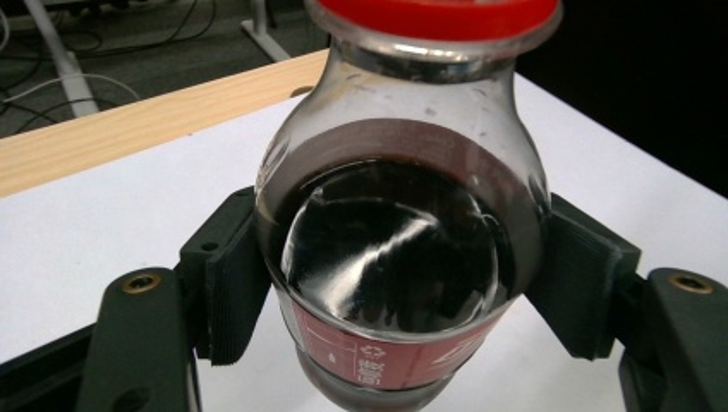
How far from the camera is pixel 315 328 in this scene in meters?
0.077

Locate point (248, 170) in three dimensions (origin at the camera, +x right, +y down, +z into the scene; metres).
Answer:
(-0.099, -0.030, 0.317)

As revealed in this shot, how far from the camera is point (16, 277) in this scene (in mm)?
235

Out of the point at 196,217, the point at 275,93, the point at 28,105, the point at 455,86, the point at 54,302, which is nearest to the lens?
the point at 455,86

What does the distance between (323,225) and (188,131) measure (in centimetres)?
34.6

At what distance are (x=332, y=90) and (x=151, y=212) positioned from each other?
0.262 m

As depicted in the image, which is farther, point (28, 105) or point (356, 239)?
point (28, 105)

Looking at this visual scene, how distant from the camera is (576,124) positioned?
0.430 m

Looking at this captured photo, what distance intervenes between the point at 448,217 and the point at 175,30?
1915mm

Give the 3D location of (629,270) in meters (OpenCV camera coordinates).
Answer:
(0.054, 0.013, 0.075)

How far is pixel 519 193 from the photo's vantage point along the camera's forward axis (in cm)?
7.3

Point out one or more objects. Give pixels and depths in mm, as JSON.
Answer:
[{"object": "bottle", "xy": [404, 249], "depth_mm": 68}]

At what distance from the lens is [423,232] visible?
0.068 meters

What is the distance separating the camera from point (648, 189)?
37.3cm

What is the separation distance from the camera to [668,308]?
0.061 m

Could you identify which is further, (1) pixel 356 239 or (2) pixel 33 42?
(2) pixel 33 42

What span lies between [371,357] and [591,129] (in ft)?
1.489

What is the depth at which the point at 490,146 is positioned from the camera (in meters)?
0.067
